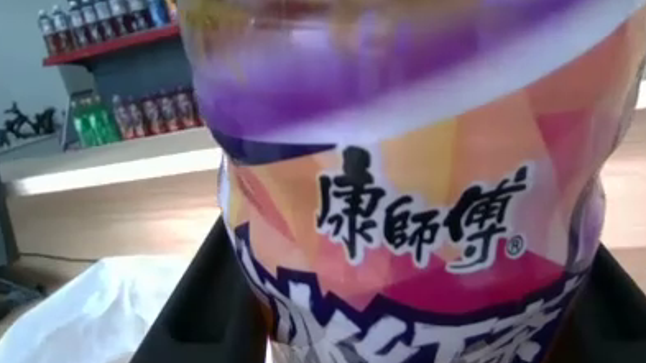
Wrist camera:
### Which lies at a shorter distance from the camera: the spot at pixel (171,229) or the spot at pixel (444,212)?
The spot at pixel (444,212).

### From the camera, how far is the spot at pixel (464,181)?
2.4 in.

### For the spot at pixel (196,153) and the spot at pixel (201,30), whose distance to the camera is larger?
The spot at pixel (196,153).

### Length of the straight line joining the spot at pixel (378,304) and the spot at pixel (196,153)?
16.5 in.

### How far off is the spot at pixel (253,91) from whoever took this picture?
2.5 in.

